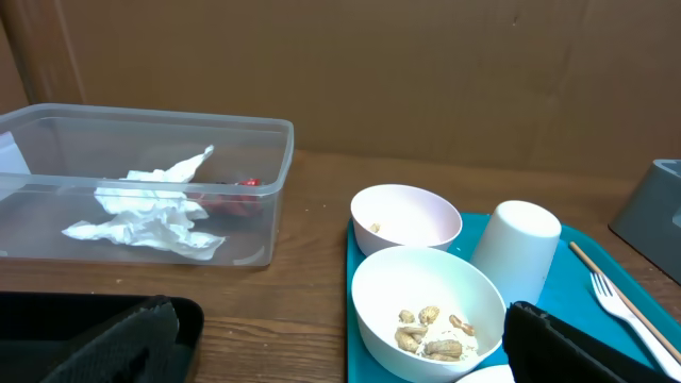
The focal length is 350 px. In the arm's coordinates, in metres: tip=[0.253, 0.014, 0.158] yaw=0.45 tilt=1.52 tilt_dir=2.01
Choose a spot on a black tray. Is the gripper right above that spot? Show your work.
Black tray: pixel (44, 318)
Spot straight below the gripper: below the picture
Offset right in the picture ≈ -0.202 m
Offset up in the picture ≈ 0.108 m
Picture right, in the arm's axes = (cos(yaw), sin(yaw)) = (cos(0.45), sin(0.45)) = (0.900, 0.435)
Picture up, in the arm's axes = (-sin(yaw), cos(yaw)) = (-0.435, 0.900)
Move = offset right × picture right + offset up × picture up = -0.202 × (0.900, 0.435) + 0.108 × (-0.435, 0.900) = (-0.229, 0.009) m
New position = tip + move = (0.253, 0.014) + (-0.229, 0.009) = (0.024, 0.023) m
Length of the move = √((-0.229)² + 0.009²) = 0.229 m
Lined up (within 0.02 m)? 0.229 ≥ 0.02, so no
